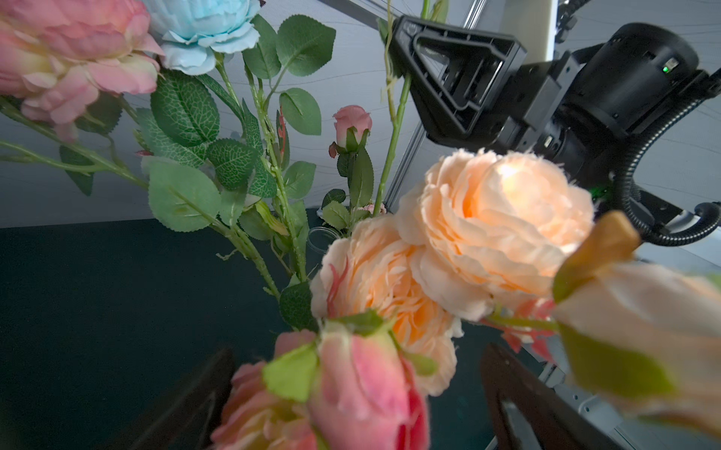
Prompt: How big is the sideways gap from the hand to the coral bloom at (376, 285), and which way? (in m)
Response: right: 0.009

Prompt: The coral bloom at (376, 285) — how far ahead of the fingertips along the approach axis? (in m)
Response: 0.029

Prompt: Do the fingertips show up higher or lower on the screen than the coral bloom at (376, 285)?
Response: lower

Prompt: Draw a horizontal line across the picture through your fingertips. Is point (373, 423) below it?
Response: yes

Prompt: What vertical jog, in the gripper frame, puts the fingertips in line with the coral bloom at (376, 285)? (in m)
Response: up: 0.010

